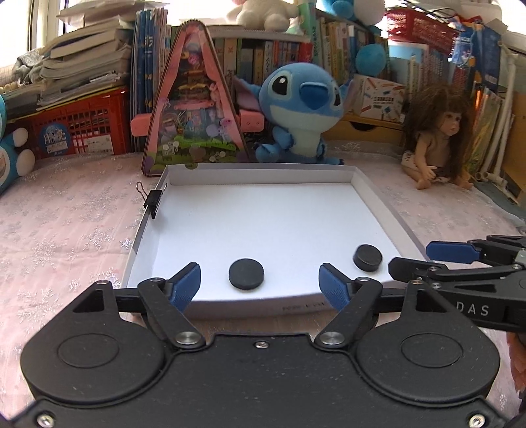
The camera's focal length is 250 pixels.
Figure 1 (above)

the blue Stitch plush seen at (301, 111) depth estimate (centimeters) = 36.1
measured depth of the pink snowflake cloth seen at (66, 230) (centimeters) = 24.8
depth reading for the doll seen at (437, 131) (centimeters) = 42.6
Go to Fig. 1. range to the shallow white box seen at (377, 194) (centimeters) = 33.0
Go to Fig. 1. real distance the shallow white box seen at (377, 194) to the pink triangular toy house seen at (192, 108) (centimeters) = 31.0
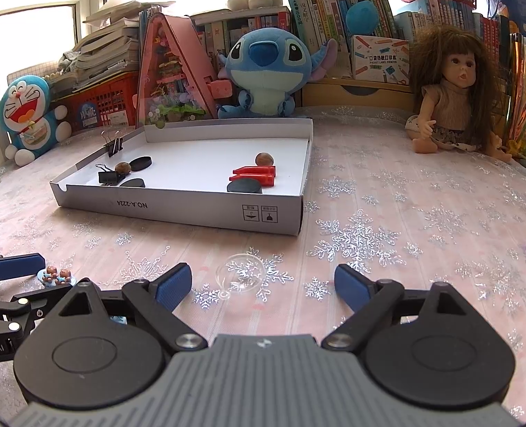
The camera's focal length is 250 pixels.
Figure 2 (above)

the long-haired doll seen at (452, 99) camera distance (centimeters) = 32.1
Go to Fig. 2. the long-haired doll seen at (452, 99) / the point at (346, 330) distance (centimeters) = 45.6
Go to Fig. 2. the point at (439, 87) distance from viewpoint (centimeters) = 32.9
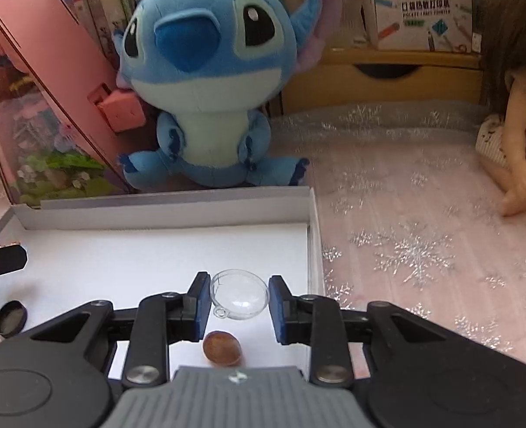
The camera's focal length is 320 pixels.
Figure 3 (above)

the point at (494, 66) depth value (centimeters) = 23.3
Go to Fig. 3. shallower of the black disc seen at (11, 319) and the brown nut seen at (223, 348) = brown nut
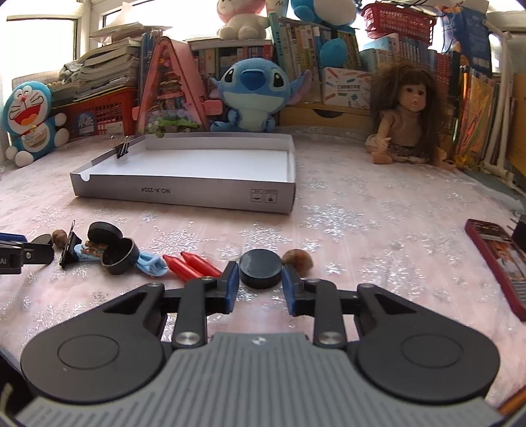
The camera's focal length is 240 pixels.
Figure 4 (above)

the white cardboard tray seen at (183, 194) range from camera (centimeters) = 25.7
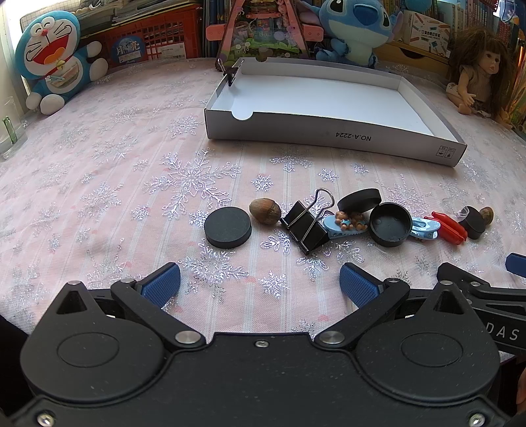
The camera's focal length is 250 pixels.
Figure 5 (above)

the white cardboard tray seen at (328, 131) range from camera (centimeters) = 22.6
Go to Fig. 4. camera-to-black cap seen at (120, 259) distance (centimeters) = 17.3
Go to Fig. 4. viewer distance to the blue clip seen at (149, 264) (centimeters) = 16.4
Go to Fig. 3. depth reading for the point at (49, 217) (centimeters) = 26.5
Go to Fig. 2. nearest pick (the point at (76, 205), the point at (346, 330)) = point at (346, 330)
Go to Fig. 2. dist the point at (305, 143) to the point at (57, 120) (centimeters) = 68.7
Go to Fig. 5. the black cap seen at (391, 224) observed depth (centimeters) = 16.6
